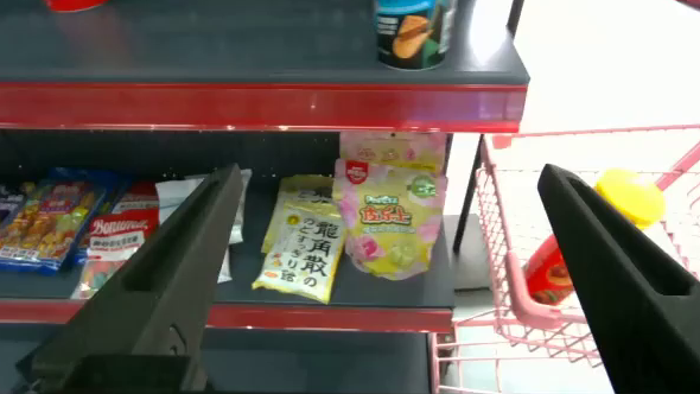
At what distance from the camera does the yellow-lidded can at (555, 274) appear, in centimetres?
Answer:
46.0cm
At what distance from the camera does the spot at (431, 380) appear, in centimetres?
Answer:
92.1cm
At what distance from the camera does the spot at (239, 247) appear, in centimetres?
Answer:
71.5cm
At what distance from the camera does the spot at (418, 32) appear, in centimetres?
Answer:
30.3cm
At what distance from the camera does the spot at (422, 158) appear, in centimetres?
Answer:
63.3cm
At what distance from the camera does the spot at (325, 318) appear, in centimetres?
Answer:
64.7cm
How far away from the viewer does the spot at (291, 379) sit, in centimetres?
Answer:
94.8cm
